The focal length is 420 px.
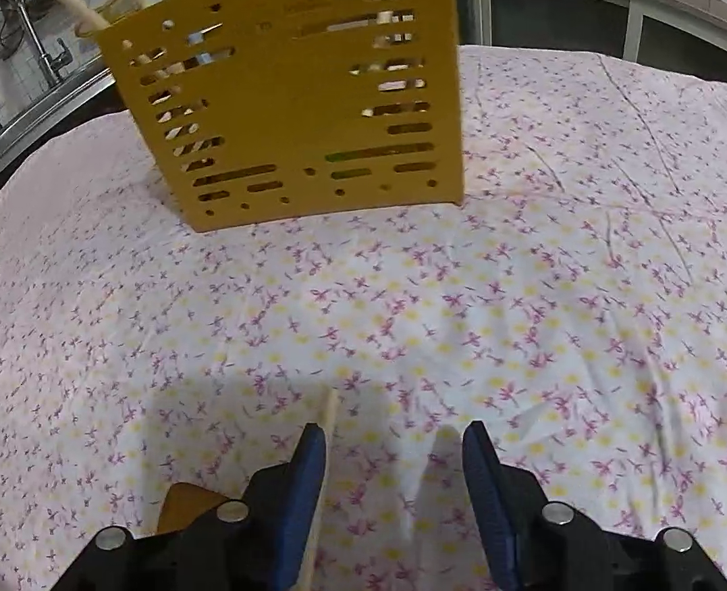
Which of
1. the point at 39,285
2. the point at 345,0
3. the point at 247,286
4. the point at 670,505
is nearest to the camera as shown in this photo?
the point at 670,505

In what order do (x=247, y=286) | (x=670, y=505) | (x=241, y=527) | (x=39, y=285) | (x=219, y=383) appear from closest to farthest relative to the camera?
(x=241, y=527) < (x=670, y=505) < (x=219, y=383) < (x=247, y=286) < (x=39, y=285)

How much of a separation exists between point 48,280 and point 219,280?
0.525ft

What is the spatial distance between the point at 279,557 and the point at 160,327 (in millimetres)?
147

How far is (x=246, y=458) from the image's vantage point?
139mm

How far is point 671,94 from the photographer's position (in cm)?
25.0

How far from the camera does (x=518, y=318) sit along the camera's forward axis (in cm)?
15.5

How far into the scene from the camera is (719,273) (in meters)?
0.145

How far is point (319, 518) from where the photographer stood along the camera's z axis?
0.400ft

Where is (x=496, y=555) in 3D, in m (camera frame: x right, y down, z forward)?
(0.027, 0.053, 0.070)

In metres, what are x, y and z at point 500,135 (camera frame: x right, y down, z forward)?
(0.081, -0.099, 0.232)

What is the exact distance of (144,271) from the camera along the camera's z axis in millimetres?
214

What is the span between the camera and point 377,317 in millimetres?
166

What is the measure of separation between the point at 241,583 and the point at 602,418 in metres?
0.123

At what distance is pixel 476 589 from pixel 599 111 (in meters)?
0.289

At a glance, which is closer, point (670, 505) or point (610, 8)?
point (670, 505)

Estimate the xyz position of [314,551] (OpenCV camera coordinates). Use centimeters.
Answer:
(-1.7, 8.1, 11.5)

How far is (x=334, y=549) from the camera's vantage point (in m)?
0.115

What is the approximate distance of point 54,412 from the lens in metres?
0.168

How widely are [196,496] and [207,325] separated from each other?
0.255ft

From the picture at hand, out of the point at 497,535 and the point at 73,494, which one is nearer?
the point at 497,535

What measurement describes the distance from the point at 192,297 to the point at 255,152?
0.075m

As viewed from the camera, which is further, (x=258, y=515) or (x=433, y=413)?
(x=433, y=413)
